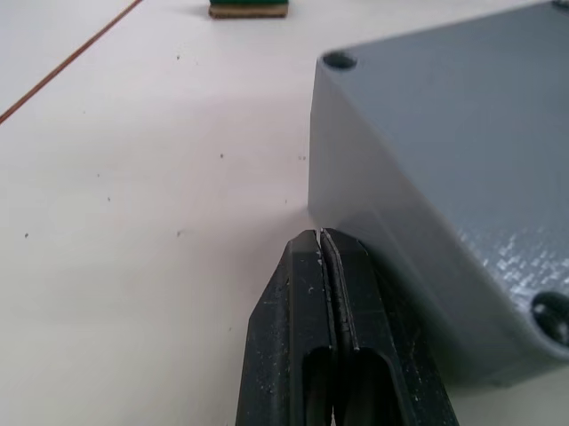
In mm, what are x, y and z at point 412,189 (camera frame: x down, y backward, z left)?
(-4, -60, -22)

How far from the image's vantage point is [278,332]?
0.06m

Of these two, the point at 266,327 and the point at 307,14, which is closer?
the point at 266,327

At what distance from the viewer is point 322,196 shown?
0.10m

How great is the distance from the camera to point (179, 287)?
3.98 inches

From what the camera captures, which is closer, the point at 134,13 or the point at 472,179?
the point at 472,179

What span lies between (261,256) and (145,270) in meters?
0.04

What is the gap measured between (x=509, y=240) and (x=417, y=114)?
2.9 cm

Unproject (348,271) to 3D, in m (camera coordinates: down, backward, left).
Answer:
(0.012, -0.071, -0.013)

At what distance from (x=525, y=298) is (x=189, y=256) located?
8.5 cm

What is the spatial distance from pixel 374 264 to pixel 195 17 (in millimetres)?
180

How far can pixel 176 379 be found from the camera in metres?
0.09

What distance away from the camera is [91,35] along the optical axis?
181mm

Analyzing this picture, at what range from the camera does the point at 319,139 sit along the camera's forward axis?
0.285 ft

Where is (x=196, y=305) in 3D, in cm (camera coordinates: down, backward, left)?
(2.6, -9.8, 2.5)

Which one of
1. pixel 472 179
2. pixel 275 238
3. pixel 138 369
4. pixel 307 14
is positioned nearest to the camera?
pixel 472 179

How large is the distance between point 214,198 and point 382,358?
0.08 meters

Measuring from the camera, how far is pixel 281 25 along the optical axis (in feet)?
0.61

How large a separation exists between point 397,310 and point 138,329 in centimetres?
6.9

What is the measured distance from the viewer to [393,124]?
66mm

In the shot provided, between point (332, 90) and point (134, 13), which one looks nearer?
point (332, 90)

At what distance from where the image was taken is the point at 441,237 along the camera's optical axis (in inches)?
2.26

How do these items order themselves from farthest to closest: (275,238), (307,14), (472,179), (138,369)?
(307,14) → (275,238) → (138,369) → (472,179)
